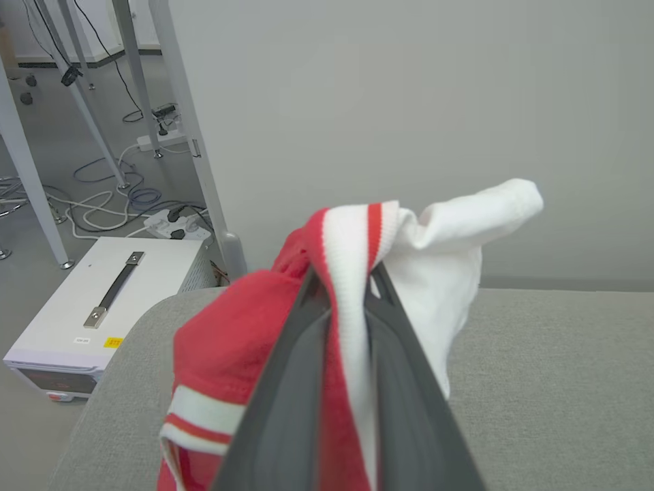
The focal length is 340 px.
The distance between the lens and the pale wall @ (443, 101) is 464 mm.
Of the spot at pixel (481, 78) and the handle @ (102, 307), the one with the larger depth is the handle @ (102, 307).
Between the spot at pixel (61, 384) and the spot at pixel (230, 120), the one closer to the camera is the spot at pixel (230, 120).
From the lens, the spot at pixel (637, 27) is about 366 mm away.
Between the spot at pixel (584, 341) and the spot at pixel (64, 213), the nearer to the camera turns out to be the spot at pixel (584, 341).
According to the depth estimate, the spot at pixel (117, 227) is 1099 mm from the camera.
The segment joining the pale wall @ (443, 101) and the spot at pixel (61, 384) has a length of 836 mm.
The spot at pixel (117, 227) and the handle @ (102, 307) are 532 mm apart.
